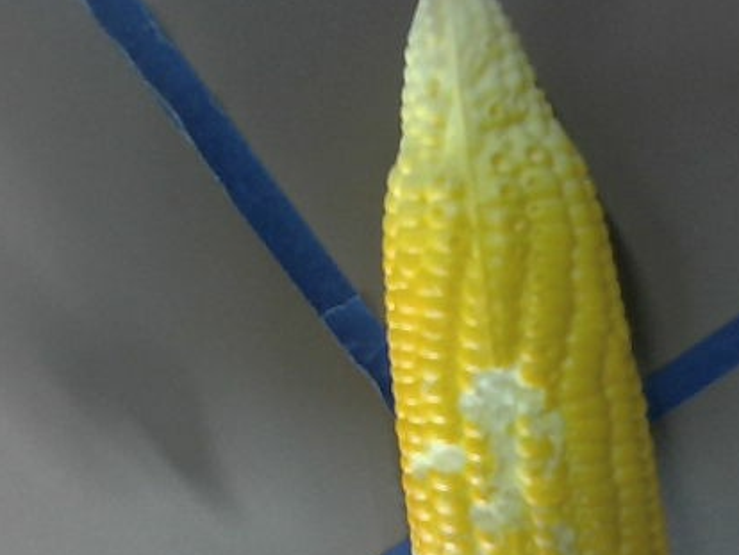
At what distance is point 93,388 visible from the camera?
19.1 centimetres

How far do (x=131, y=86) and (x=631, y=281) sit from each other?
11.6 centimetres

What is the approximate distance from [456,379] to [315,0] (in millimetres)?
85

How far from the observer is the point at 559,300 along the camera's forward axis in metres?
0.141

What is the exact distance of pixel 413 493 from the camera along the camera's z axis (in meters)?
0.158

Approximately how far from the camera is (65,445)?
0.193 meters

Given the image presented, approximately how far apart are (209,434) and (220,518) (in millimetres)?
21

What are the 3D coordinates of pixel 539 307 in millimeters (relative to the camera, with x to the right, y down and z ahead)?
(29, 5, 141)

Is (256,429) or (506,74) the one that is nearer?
(506,74)

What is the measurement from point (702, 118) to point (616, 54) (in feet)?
0.077

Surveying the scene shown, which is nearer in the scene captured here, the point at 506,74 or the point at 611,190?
the point at 506,74

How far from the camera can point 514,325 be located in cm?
14.1

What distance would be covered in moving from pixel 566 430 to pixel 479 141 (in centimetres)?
5.2

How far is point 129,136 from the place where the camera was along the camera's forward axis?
0.593 feet

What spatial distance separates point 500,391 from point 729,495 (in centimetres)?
8.6

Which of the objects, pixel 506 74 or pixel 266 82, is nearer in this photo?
pixel 506 74

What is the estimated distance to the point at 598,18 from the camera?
0.572 ft

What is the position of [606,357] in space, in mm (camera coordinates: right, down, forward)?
(42, 14, 145)

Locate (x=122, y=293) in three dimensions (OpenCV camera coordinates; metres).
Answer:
(-0.055, 0.004, 0.187)

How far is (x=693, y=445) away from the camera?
19.0 centimetres

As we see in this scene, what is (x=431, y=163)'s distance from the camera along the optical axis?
0.481 ft
